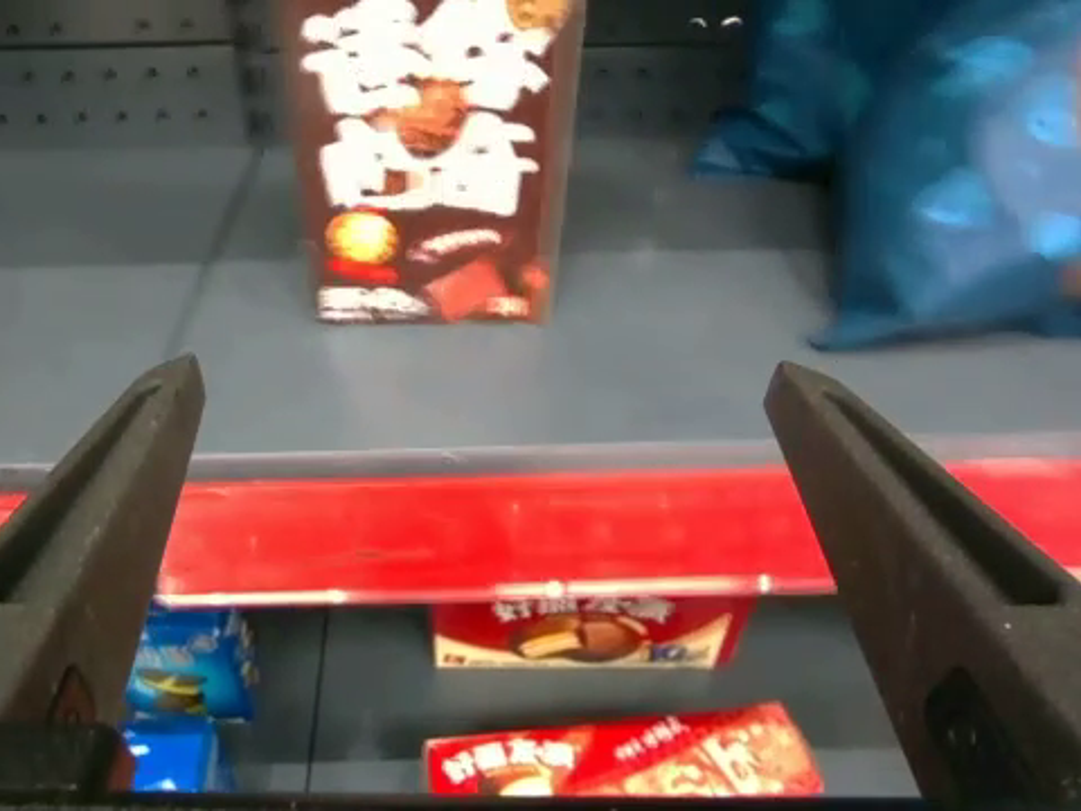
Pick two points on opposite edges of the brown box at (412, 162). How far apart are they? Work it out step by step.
Physical span ≈ 9.0 cm
Edges: (298, 162), (566, 162)
Span in pixels = 566 - 298 = 268 px
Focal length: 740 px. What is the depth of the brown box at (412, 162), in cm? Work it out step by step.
Distance = focal length · physical span / span in pixels = 740 · 9.0 / 268 = 24.9 cm
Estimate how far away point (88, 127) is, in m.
0.42
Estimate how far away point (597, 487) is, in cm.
22.6
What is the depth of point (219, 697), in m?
0.52
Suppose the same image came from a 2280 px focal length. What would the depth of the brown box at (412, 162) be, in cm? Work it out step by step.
Distance = focal length · physical span / span in pixels = 2280 · 9.0 / 268 = 76.6 cm
